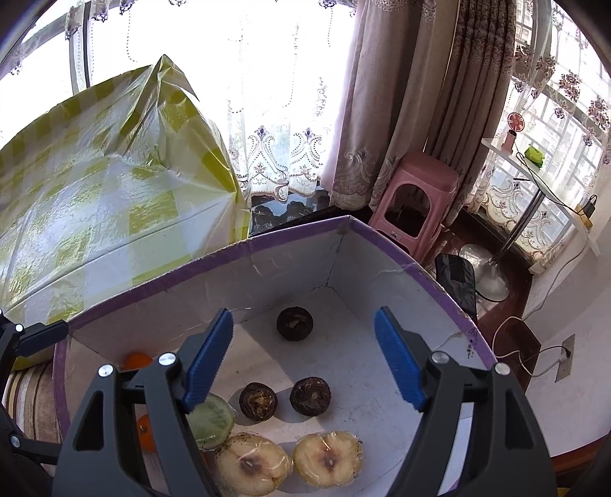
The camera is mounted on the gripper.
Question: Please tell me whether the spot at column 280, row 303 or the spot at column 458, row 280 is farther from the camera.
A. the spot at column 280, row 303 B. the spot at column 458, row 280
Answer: B

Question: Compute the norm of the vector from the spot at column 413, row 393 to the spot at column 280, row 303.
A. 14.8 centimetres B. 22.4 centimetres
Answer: B

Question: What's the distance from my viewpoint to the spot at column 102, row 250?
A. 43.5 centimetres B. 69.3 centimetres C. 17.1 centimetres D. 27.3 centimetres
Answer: C

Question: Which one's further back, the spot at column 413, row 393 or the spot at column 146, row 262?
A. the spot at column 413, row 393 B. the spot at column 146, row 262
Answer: B

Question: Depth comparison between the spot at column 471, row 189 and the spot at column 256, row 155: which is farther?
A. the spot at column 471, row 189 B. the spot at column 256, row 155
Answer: A

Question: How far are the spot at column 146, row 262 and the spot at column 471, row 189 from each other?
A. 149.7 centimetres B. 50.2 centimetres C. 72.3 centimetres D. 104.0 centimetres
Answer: A

